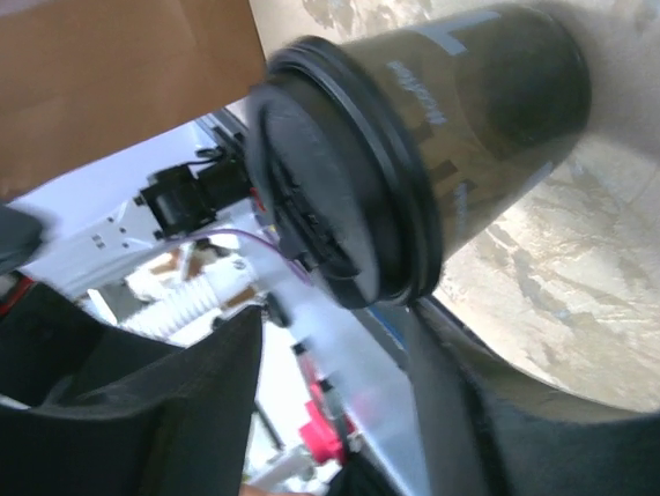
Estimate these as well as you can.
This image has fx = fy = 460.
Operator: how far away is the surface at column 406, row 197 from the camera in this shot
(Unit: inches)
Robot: 4.3 inches
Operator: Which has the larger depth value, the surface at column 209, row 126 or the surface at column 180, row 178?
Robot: The surface at column 209, row 126
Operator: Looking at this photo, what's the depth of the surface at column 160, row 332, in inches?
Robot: 39.6 inches
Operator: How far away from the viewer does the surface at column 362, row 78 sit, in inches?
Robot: 4.3 inches
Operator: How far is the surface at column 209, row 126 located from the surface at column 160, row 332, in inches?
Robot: 19.7 inches
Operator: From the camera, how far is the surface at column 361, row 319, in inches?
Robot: 20.4 inches
